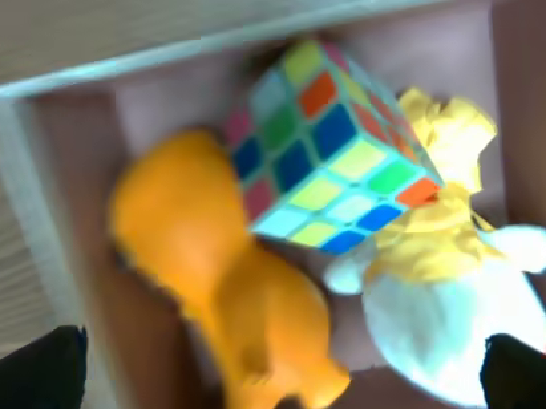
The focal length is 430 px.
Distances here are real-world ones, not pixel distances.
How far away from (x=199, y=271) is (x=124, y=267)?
3.6 cm

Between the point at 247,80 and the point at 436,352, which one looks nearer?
the point at 436,352

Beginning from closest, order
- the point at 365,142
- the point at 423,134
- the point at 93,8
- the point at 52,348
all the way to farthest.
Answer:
the point at 52,348
the point at 365,142
the point at 423,134
the point at 93,8

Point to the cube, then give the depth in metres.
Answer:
(318, 141), 0.140 metres

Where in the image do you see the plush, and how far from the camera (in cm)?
[444,286], 16.7 cm

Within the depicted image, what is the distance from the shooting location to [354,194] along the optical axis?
15.2 centimetres

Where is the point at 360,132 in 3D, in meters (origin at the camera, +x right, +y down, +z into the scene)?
(0.027, -0.022, 0.131)

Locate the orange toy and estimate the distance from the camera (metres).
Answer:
[233,286], 0.179 metres

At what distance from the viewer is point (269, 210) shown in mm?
151

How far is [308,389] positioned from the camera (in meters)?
0.195

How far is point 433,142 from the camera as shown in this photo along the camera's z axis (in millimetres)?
179

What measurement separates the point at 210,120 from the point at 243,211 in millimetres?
66

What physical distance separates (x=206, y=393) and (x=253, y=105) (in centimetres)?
18.4

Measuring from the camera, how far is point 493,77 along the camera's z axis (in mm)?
205

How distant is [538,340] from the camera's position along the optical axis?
169 millimetres

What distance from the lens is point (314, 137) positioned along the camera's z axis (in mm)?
141

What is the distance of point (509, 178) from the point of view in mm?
216

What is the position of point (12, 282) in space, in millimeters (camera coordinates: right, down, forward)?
(-150, 45, 253)

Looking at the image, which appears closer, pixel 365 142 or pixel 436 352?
pixel 365 142

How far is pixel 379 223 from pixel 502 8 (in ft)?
0.370
